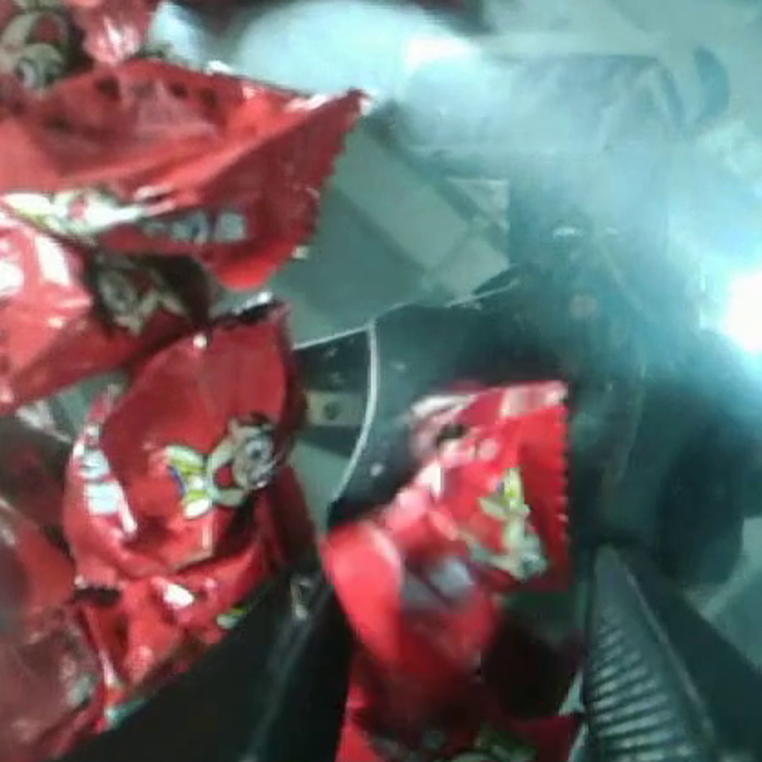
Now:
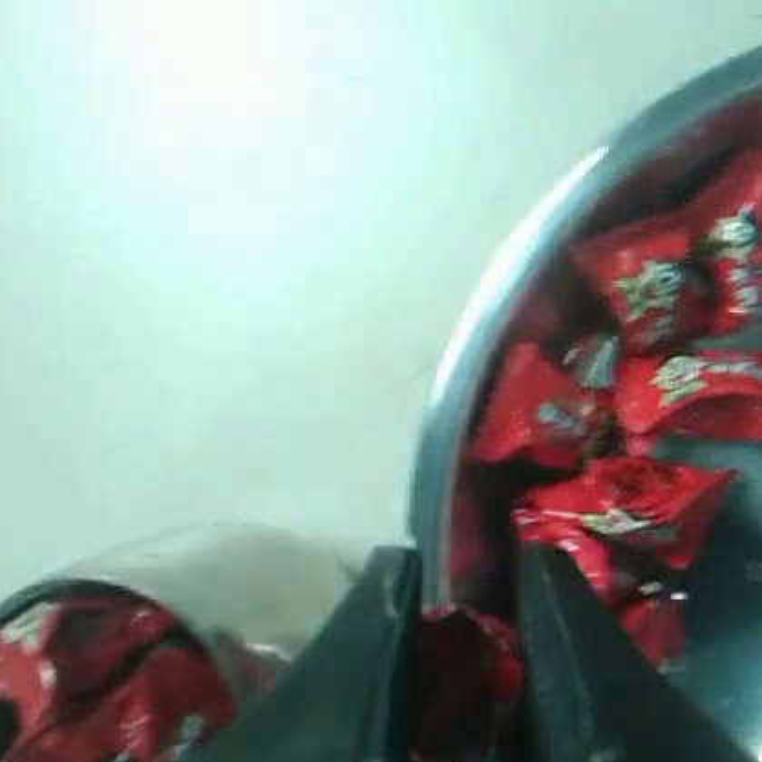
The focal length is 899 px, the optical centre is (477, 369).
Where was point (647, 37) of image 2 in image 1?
out of view
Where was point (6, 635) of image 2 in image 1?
out of view
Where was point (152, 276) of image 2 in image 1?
out of view
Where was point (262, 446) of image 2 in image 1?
out of view
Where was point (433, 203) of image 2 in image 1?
out of view
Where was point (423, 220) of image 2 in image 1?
out of view
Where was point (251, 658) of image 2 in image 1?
out of view
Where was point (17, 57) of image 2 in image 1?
out of view
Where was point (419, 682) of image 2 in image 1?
on the gripper
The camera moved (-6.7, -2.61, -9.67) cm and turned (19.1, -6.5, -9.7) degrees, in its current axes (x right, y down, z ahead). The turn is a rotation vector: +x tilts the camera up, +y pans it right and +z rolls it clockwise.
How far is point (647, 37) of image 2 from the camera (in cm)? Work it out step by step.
In image 1: out of view, so can't triangulate
Depth ≈ 22.8 cm
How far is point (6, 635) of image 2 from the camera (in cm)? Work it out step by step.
In image 1: out of view, so can't triangulate
Depth ≈ 16.6 cm
